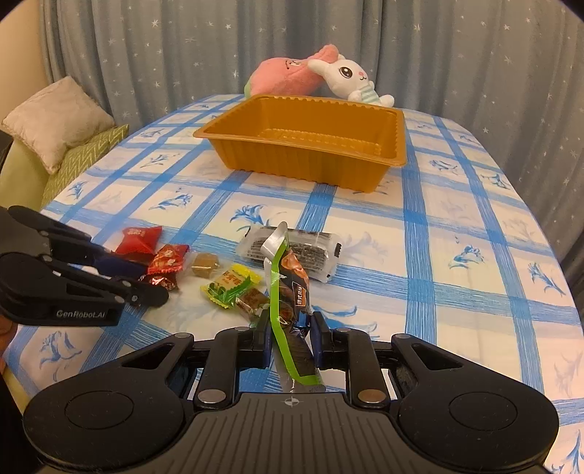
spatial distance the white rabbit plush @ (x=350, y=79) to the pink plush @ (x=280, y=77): 0.153 m
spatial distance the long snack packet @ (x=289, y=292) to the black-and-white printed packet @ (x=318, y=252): 0.094 m
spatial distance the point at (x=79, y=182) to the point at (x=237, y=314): 0.423 m
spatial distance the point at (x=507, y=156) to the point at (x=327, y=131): 0.683 m
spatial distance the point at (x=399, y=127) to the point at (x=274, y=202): 0.211 m
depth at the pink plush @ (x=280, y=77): 0.506 m
